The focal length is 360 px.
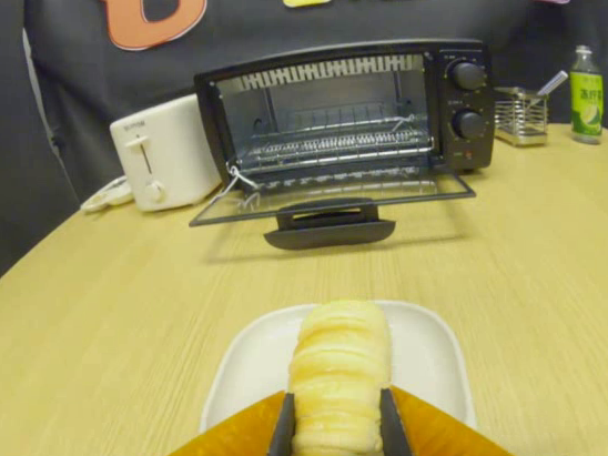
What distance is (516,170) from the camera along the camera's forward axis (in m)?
0.415

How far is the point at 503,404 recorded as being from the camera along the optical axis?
13.6cm

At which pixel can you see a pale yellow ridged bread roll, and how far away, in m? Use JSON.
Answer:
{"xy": [338, 372], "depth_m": 0.138}

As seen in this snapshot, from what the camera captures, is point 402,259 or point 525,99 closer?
point 402,259

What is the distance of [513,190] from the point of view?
0.363 metres

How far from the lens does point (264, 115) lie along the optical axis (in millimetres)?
571

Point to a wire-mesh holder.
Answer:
[519, 115]

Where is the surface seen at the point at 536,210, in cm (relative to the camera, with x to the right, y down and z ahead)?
(23.1, -2.6, 31.3)

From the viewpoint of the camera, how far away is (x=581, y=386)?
0.128m

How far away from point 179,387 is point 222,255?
17.5 cm

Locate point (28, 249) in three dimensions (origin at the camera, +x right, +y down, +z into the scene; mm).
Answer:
(-702, 36, 725)

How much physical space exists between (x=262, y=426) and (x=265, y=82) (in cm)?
39.1

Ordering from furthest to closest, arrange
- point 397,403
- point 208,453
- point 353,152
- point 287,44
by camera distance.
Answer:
point 287,44, point 353,152, point 397,403, point 208,453

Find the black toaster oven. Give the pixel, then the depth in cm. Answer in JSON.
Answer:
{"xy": [346, 115], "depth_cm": 58.2}

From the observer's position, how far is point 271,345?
21.5cm

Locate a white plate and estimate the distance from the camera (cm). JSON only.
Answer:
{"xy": [441, 348], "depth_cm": 17.9}

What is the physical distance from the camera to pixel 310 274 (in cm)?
28.7

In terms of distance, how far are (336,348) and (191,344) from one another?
12.7cm

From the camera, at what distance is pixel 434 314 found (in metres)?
0.201

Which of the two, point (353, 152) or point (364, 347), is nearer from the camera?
point (364, 347)

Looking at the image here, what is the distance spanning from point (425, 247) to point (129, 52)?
837mm

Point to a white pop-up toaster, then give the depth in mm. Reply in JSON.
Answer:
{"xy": [162, 152], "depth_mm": 441}

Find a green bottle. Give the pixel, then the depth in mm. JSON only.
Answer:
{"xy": [585, 95], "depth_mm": 438}
